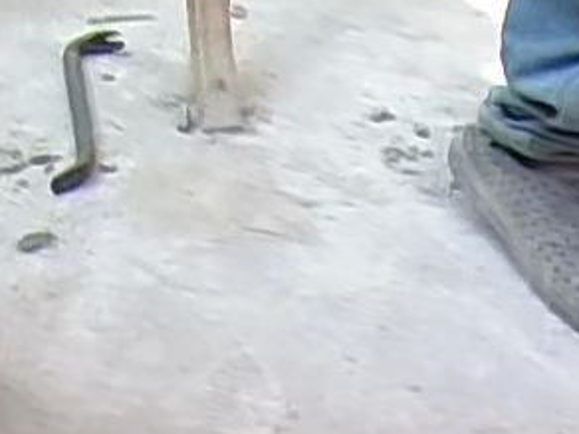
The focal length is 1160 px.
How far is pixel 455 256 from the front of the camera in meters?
0.915

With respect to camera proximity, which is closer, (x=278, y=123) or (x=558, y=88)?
(x=558, y=88)

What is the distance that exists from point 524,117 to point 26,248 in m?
0.388

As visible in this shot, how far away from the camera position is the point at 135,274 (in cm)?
85.7

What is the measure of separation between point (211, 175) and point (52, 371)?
271 mm

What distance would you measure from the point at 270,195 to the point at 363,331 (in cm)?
18.8

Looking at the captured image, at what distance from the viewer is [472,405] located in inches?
30.40

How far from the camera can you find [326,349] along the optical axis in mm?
811

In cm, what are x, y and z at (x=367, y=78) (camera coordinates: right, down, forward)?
(7.9, -14.0, 116.9)

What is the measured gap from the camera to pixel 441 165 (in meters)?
0.991

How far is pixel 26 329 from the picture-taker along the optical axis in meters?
0.797

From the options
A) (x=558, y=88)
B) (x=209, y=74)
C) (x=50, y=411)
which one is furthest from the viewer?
(x=209, y=74)

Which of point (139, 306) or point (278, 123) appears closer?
point (139, 306)

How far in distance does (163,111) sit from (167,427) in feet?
1.410

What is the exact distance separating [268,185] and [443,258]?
6.46 inches

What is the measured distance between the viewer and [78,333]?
2.635 feet

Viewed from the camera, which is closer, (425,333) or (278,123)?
(425,333)

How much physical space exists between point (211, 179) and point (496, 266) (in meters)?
0.249

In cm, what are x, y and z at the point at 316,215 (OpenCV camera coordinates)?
(2.2, -0.2, 95.9)

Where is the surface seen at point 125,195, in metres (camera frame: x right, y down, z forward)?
(-0.134, -0.018, 0.951)

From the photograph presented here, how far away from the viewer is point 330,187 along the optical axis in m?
0.991

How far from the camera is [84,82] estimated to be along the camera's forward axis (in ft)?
3.667

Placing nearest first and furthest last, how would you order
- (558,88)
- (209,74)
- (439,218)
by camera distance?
(558,88) < (439,218) < (209,74)
